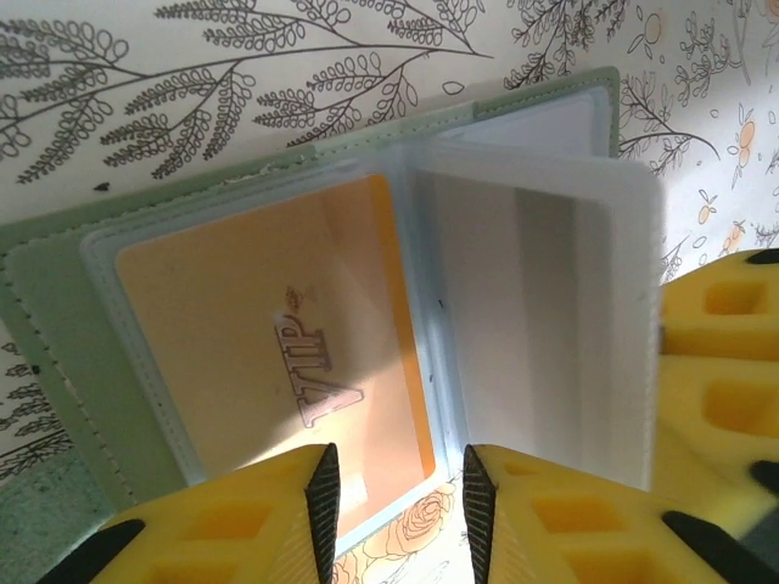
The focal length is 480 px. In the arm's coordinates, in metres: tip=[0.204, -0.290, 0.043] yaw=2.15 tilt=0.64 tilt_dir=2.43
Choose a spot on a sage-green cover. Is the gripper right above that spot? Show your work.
Sage-green cover: at (48, 316)
Where the gripper would land: (331, 405)
Error right in the image ≈ -0.051 m
Error up in the image ≈ 0.035 m
Image right, in the arm's axes = (cos(yaw), sin(yaw)) = (cos(2.15), sin(2.15)) = (-0.547, 0.837)
Image up, in the arm's axes = (-sin(yaw), cos(yaw)) = (-0.837, -0.547)
Move = error right · image right + error up · image up = -0.051 · (-0.547, 0.837) + 0.035 · (-0.837, -0.547) = (-0.001, -0.062) m
New position = tip + move = (0.204, -0.290) + (-0.001, -0.062) = (0.203, -0.352) m
Length of the move = √((-0.001)² + (-0.062)²) = 0.062 m
Lined up (within 0.02 m)? 0.062 ≥ 0.02, so no
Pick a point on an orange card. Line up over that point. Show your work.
Orange card: at (245, 353)
Where the gripper would land: (331, 405)
Error right in the image ≈ -0.019 m
Error up in the image ≈ 0.020 m
Image right, in the arm's axes = (cos(yaw), sin(yaw)) = (cos(2.15), sin(2.15)) = (-0.547, 0.837)
Image up, in the arm's axes = (-sin(yaw), cos(yaw)) = (-0.837, -0.547)
Move = error right · image right + error up · image up = -0.019 · (-0.547, 0.837) + 0.020 · (-0.837, -0.547) = (-0.006, -0.027) m
New position = tip + move = (0.204, -0.290) + (-0.006, -0.027) = (0.198, -0.317) m
Length of the move = √((-0.006)² + (-0.027)²) = 0.028 m
Lined up already (within 0.02 m)? 0.028 ≥ 0.02, so no
